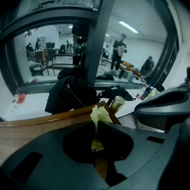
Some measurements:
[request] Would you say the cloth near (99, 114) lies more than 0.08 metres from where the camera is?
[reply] yes
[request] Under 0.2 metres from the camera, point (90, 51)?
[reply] no
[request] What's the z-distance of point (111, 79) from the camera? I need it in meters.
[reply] In this image, the depth of point (111, 79) is roughly 0.878 metres.
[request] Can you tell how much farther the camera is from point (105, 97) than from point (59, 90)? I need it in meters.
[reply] Behind point (59, 90), at a greater camera distance, sits point (105, 97), by 0.216 metres.
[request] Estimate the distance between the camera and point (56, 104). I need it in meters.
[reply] The estimated depth of point (56, 104) from the camera is 0.348 metres.
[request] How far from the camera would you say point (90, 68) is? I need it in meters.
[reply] The scene depth at point (90, 68) is 0.404 metres.
